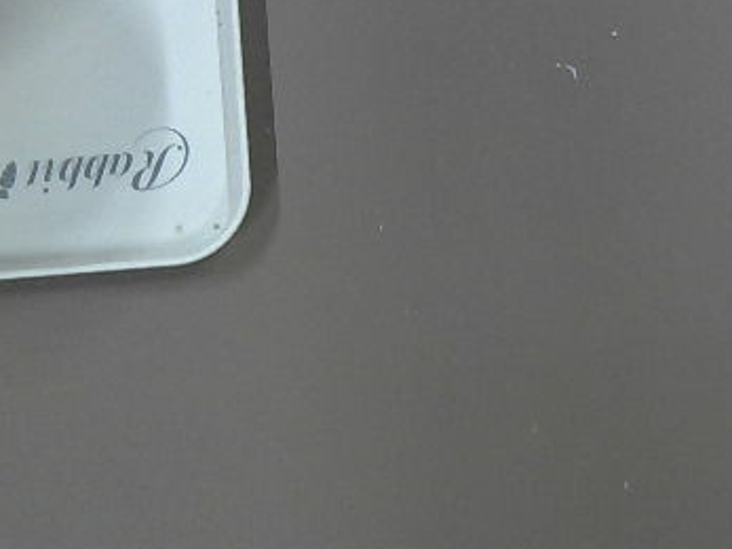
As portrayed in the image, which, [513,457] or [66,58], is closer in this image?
[513,457]

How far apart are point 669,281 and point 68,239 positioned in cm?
26.8

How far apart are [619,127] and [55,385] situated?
0.276 metres

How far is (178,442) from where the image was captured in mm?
448

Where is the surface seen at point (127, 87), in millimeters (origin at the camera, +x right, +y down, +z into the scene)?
(-106, -84, 457)

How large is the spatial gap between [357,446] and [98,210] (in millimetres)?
156

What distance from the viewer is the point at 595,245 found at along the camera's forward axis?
0.428m

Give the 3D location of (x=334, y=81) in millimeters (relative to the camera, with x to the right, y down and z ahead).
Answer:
(-14, -87, 448)

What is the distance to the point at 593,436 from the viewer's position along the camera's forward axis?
1.390 ft

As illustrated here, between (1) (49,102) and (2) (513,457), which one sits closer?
(2) (513,457)

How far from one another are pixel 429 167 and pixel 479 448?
0.127m

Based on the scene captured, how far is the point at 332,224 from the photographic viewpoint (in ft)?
1.458

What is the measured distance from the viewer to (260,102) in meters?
0.452

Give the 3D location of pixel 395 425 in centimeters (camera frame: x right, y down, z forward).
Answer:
(1.3, 6.7, 43.5)

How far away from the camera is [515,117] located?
436 millimetres

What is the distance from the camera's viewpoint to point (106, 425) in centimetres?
45.2

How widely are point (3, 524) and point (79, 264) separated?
0.389ft

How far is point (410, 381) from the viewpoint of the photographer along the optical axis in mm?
436

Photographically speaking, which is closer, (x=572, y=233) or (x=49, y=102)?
(x=572, y=233)

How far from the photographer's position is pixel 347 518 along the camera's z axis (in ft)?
1.430

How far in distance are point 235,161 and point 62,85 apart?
8.6 cm
